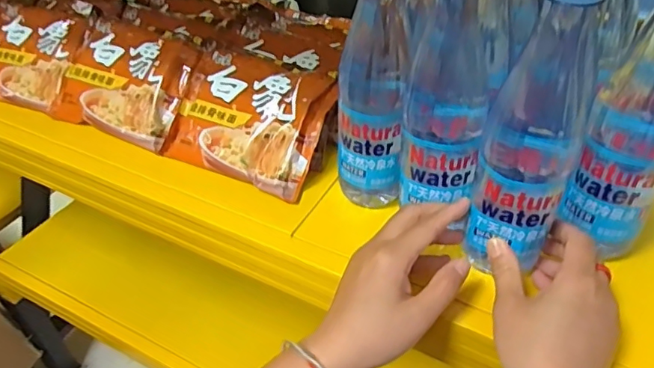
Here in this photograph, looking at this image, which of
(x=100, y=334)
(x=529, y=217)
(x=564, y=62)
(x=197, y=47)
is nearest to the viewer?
(x=564, y=62)

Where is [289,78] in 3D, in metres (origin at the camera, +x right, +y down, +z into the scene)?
(-0.037, -0.104, 0.515)

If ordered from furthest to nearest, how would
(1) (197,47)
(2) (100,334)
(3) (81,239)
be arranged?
(2) (100,334), (3) (81,239), (1) (197,47)

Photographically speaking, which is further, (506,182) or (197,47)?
(197,47)

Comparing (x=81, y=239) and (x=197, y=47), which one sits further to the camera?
(x=81, y=239)

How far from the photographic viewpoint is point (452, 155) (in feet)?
1.261

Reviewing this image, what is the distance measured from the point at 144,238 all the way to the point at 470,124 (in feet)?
2.762

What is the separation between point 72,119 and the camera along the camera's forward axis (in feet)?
1.969

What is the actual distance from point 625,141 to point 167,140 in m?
0.415

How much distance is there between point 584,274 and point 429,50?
18.1cm

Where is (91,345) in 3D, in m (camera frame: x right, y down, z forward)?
(-0.557, 0.381, 1.232)

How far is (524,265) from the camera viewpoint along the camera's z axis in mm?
405

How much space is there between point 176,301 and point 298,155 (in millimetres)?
742

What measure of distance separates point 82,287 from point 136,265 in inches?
4.41

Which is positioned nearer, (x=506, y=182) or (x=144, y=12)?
(x=506, y=182)

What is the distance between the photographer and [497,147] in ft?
1.152

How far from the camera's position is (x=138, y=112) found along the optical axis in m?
0.560

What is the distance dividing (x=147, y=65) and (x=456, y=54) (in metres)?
0.354

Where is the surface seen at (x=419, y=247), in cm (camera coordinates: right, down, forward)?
(6.4, 4.5, 36.4)

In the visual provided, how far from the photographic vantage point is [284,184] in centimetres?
48.9

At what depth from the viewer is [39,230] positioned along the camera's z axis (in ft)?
3.343

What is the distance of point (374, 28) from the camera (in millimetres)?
383

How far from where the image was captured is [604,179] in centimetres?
37.3
